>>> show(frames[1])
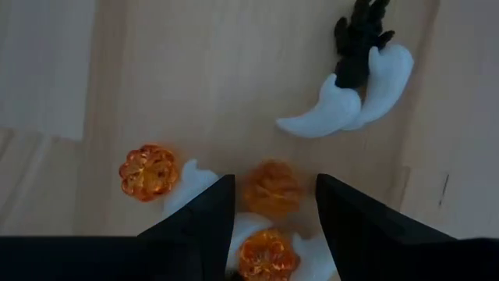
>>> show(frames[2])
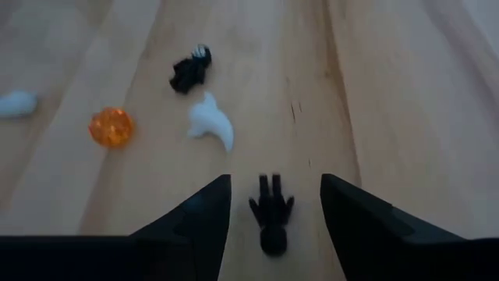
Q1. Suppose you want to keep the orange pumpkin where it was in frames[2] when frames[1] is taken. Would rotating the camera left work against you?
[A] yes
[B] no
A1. [A] yes

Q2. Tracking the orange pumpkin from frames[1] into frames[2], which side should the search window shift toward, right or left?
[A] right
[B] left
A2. [B] left

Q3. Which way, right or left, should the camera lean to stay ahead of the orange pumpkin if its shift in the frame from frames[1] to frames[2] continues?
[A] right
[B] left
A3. [B] left

